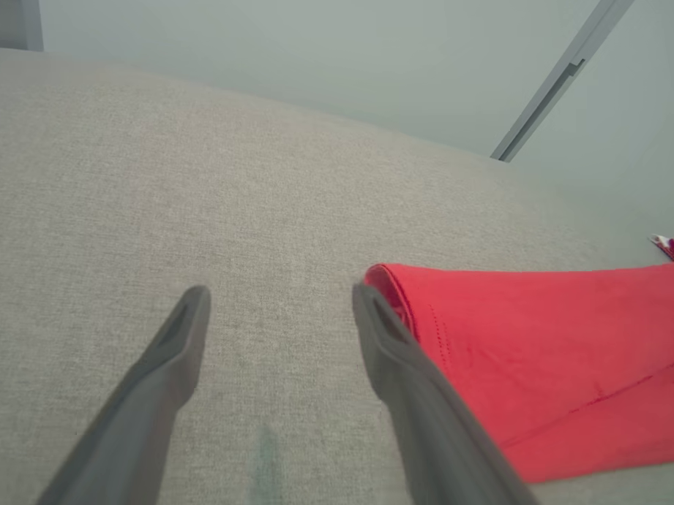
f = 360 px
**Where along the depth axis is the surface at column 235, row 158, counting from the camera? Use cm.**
28.2 cm

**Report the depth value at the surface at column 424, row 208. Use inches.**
12.9 in

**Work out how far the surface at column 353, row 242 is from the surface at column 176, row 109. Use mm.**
207 mm

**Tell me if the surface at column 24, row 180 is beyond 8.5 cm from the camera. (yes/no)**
yes

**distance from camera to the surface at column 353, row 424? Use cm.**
17.6 cm

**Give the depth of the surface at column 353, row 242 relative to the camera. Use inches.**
10.2 in

